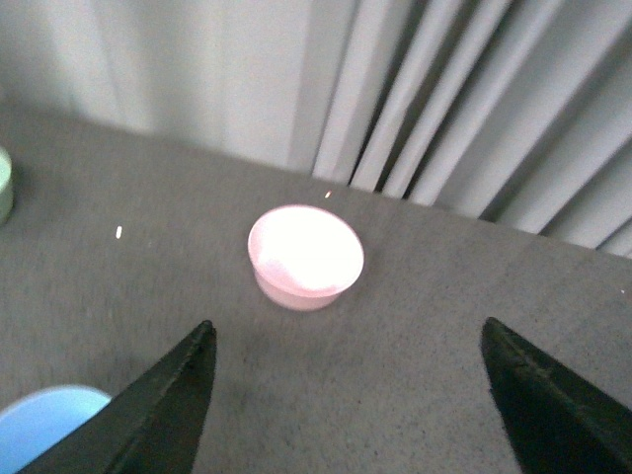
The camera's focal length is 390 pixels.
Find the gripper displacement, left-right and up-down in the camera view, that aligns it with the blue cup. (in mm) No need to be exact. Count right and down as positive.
(-164, 132)
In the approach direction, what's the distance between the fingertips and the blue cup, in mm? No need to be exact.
70
